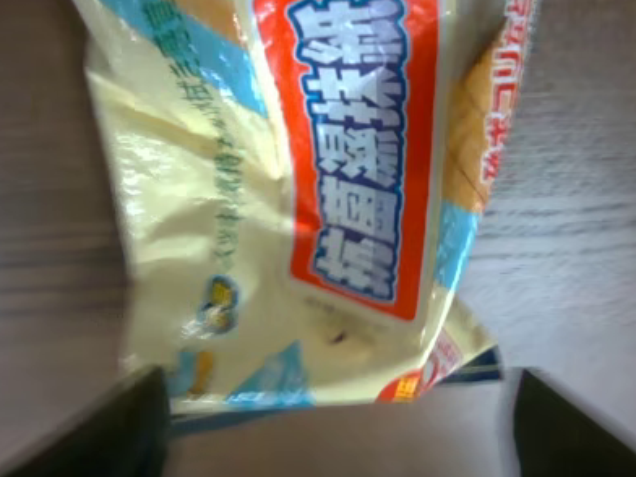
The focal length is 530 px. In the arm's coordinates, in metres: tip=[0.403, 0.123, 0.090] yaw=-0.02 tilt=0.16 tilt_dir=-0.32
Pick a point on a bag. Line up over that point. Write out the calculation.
Bag: pixel (312, 33)
Spot straight below the gripper: (295, 172)
Gap right in the picture ~ 0.002 m
Gap up in the picture ~ 0.054 m
Picture right, in the arm's axes = (cos(yaw), sin(yaw)) = (cos(-0.02), sin(-0.02)) = (1.000, -0.020)
Picture up, in the arm's axes = (-sin(yaw), cos(yaw)) = (0.020, 1.000)
Move = gap right * picture right + gap up * picture up = 0.002 * (1.000, -0.020) + 0.054 * (0.020, 1.000) = (0.003, 0.054) m
Goal = tip + move = (0.403, 0.123) + (0.003, 0.054) = (0.406, 0.177) m
Distance to move = sqrt(0.003**2 + 0.054**2) = 0.054 m
Lined up before moving (within 0.02 m)? 0.054 >= 0.02, so no
